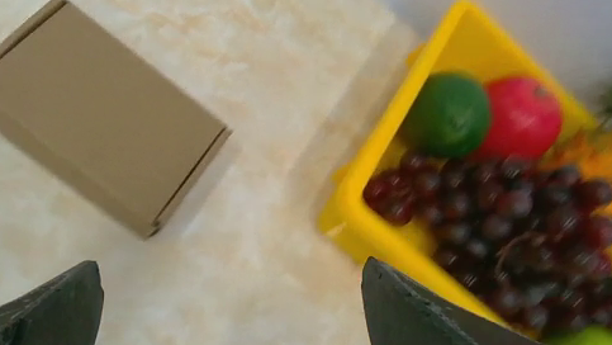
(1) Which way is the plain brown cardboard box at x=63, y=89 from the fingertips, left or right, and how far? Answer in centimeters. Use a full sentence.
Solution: The sideways correction needed to align the end effector with the plain brown cardboard box at x=63, y=89 is 9.8 cm left.
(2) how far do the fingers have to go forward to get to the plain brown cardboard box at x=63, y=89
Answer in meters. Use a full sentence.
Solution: For the fingertips to be even with the plain brown cardboard box at x=63, y=89, the arm must advance 0.147 m.
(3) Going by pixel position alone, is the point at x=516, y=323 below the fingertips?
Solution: Yes.
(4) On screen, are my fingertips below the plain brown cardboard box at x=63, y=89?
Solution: Yes.
